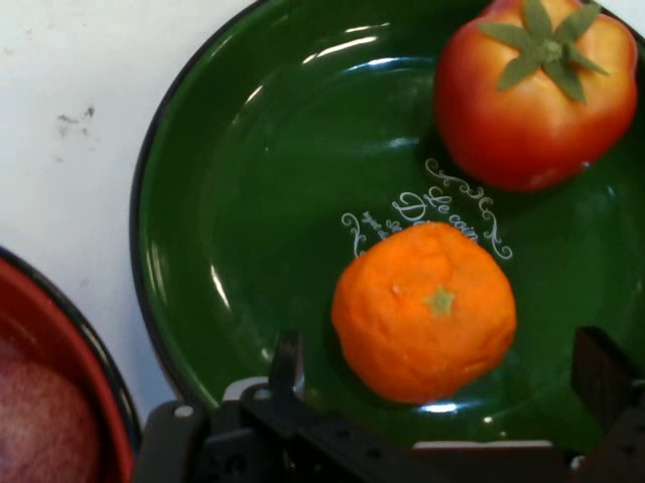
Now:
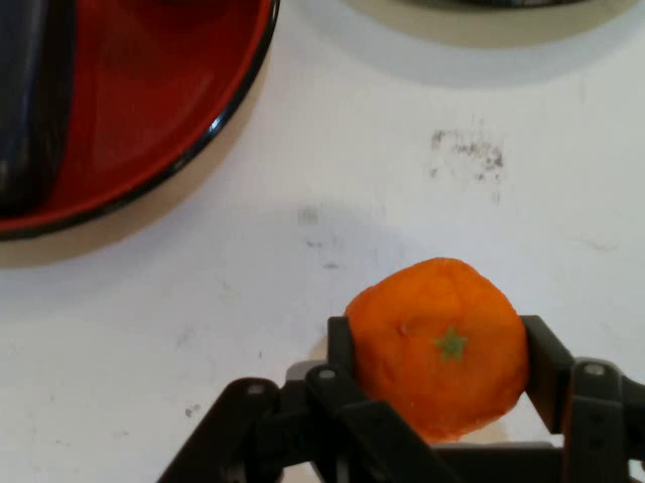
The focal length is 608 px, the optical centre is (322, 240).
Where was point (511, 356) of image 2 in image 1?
moved
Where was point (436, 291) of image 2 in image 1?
moved
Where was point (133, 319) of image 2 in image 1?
out of view
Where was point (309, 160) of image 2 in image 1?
out of view
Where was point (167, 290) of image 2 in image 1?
out of view
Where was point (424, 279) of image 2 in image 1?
moved
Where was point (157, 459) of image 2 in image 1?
out of view
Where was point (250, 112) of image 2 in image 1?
out of view
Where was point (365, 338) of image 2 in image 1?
moved
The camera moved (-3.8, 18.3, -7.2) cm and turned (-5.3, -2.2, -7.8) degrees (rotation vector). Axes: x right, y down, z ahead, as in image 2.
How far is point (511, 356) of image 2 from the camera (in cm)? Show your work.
In image 1: it moved, so can't triangulate
Estimated depth ≈ 16.1 cm
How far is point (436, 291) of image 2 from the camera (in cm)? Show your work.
In image 1: it moved, so can't triangulate
Estimated depth ≈ 17.1 cm
